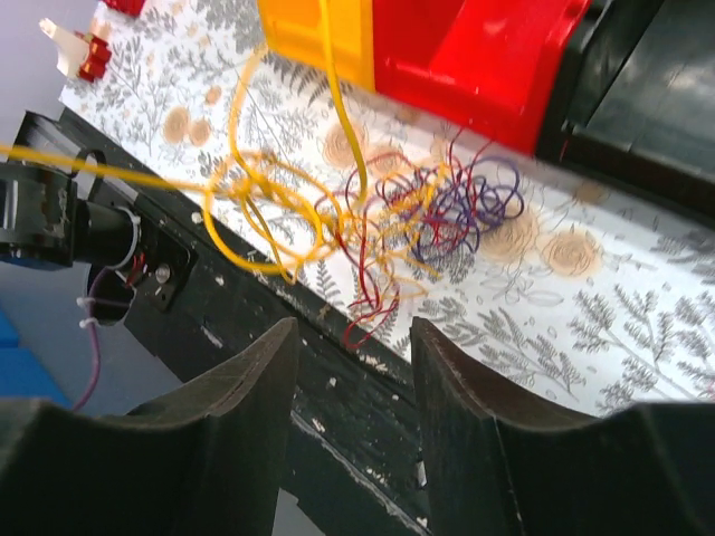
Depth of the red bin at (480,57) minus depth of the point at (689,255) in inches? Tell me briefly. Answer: My estimate is 2.7 inches.
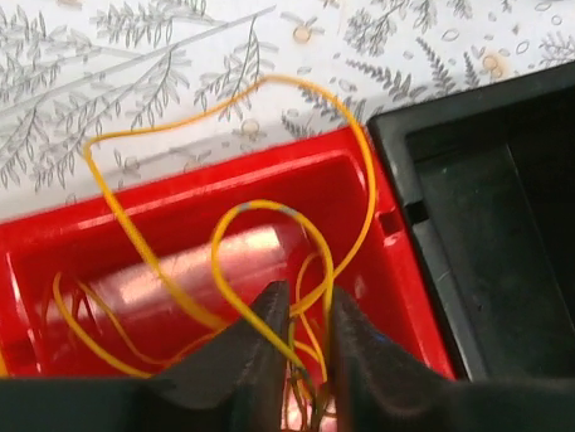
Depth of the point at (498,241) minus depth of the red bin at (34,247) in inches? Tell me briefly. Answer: My estimate is 4.5 inches.
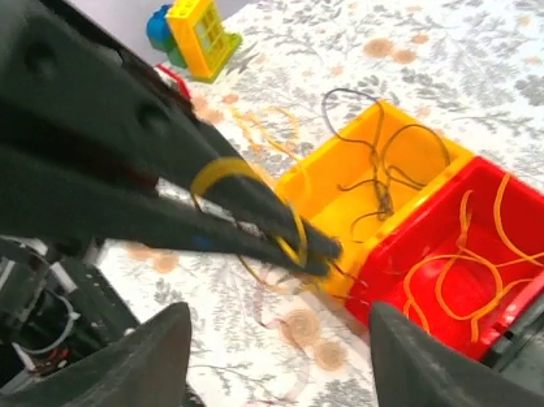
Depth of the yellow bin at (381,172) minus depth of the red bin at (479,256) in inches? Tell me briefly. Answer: My estimate is 3.0 inches.
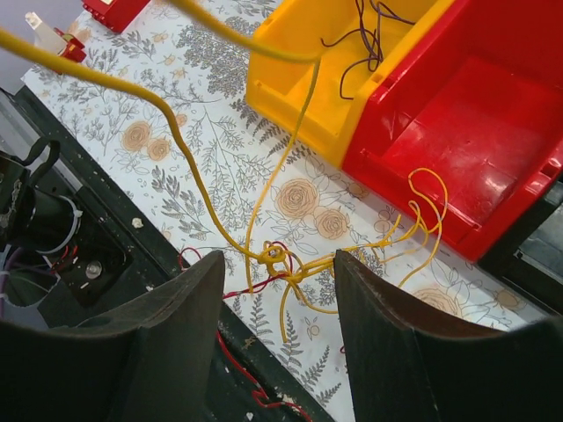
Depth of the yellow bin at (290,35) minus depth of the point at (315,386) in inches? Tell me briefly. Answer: My estimate is 1.6 inches.
